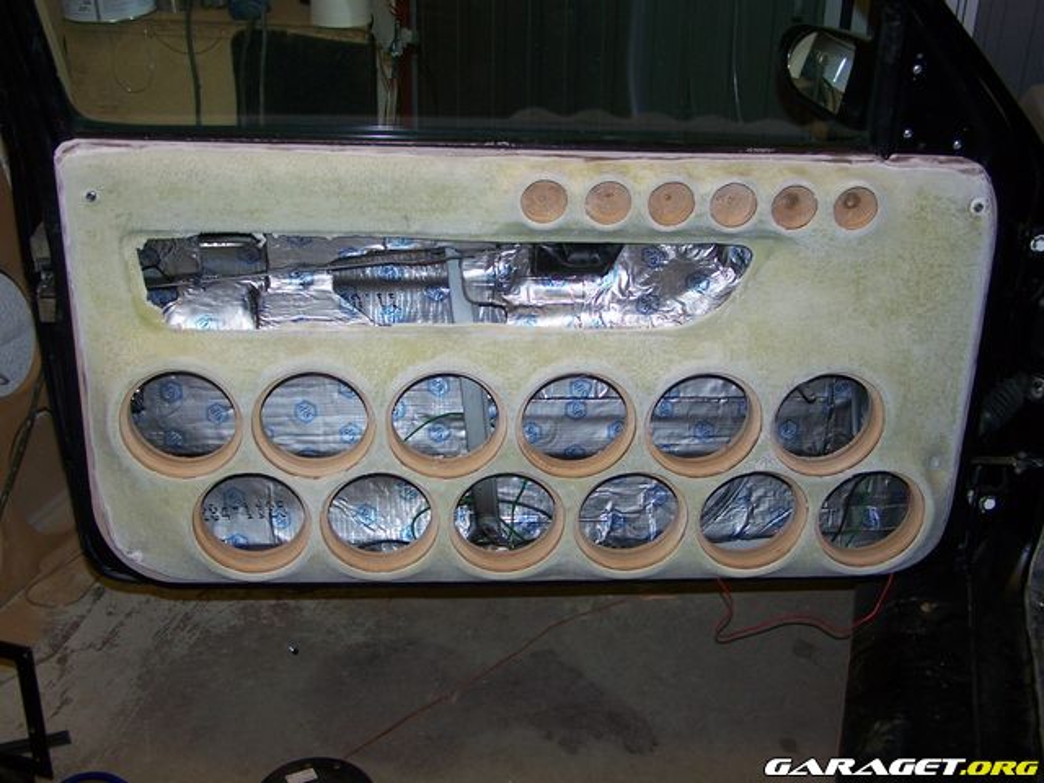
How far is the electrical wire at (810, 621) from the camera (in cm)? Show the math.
Endpoints: (723, 613), (885, 607)
Real size ~ 26.3 cm
Size in the image = sqrt((885 - 723)**2 + (613 - 607)**2) = 162 px
Focal length ~ 1300 px
Depth = focal length * real size / size in the image = 1300 * 26.3 / 162 = 211.0 cm
